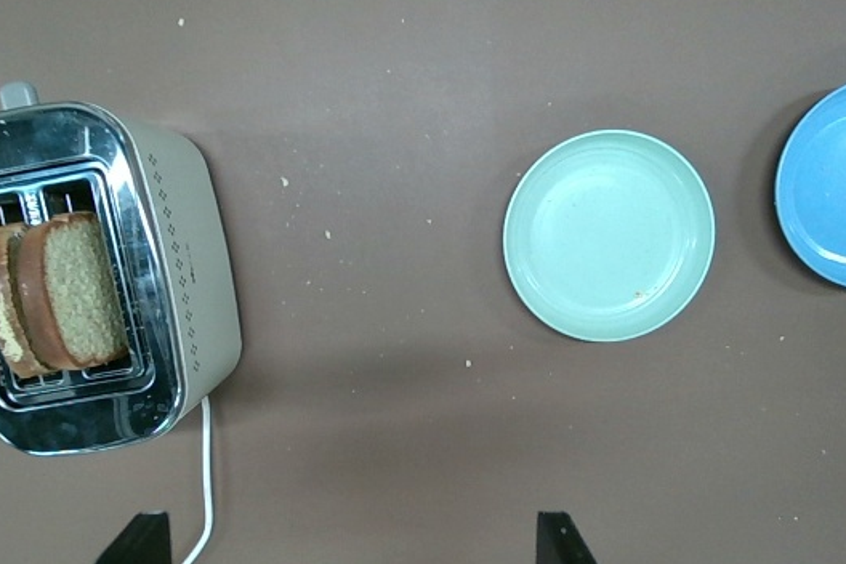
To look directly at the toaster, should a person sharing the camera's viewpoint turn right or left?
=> left
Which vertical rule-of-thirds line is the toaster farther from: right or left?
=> right
